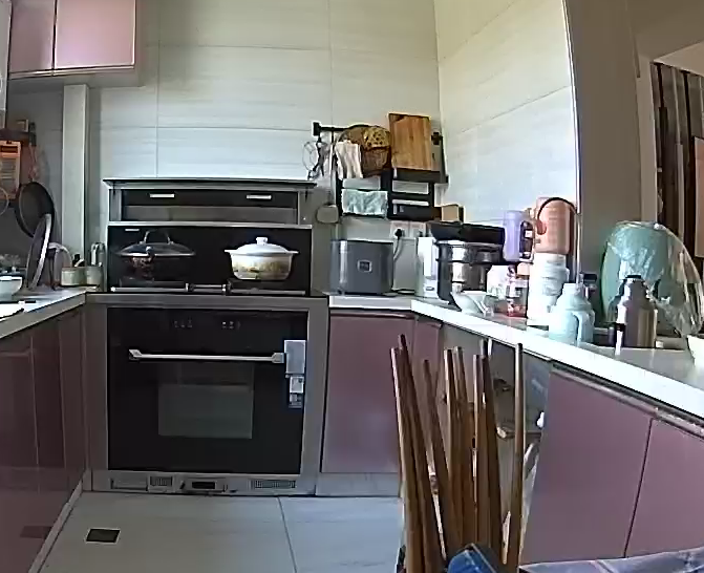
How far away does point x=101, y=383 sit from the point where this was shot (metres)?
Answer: About 2.27 m.
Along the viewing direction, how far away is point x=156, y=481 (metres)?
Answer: About 2.33 m.
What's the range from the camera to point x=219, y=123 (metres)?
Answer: About 2.85 m.
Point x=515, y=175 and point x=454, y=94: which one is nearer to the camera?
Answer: Point x=515, y=175.
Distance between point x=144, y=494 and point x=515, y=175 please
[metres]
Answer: About 1.85 m.
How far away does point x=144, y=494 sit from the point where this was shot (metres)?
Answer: About 2.30 m.
